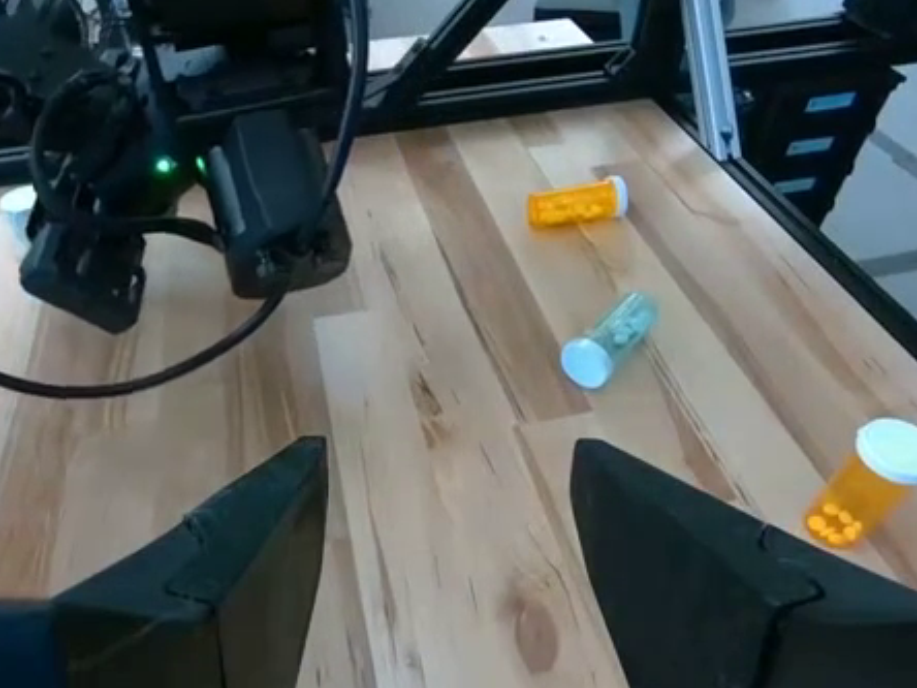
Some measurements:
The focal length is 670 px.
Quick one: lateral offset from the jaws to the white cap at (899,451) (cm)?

17.7 to the right

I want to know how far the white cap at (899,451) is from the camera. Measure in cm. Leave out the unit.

24.9

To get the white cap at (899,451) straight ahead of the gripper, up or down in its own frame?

down

